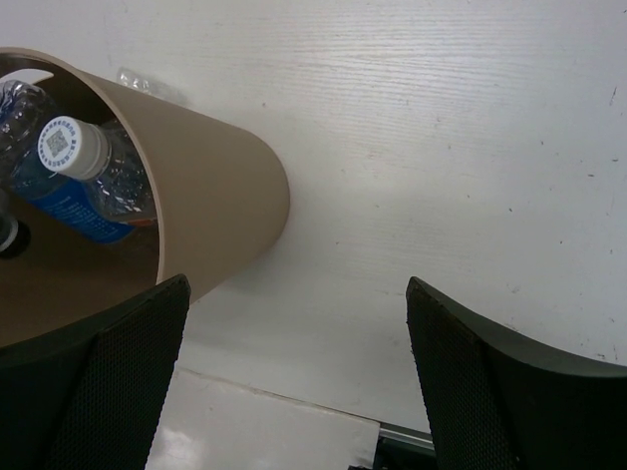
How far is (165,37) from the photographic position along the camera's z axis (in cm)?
44.8

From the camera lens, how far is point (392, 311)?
424 millimetres

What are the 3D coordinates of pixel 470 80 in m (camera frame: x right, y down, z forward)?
(0.148, -0.146, 0.368)

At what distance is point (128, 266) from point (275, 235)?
14.8 cm

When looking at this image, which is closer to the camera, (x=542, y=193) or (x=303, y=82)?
(x=542, y=193)

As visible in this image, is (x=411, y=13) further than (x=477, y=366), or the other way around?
(x=411, y=13)

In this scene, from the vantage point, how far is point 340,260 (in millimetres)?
431

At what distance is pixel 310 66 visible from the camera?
1.337ft

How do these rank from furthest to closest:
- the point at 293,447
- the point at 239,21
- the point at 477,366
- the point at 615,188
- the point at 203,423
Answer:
1. the point at 203,423
2. the point at 293,447
3. the point at 239,21
4. the point at 615,188
5. the point at 477,366

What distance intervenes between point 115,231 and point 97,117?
8.2 centimetres

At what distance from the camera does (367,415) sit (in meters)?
0.45

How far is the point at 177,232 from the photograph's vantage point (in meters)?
0.21

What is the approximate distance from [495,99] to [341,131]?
15.0 cm

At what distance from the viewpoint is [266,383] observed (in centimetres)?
48.3

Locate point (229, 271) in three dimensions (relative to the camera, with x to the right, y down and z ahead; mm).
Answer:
(-67, 30, 314)

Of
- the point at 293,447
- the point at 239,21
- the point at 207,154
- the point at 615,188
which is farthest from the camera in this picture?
the point at 293,447

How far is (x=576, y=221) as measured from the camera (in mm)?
362

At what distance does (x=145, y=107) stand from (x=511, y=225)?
0.33 m

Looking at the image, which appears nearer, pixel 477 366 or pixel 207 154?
pixel 477 366

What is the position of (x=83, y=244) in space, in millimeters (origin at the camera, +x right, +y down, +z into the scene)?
(-204, 9, 343)

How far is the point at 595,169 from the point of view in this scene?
351 millimetres

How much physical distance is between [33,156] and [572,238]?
438 millimetres

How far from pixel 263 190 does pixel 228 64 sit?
0.569 ft
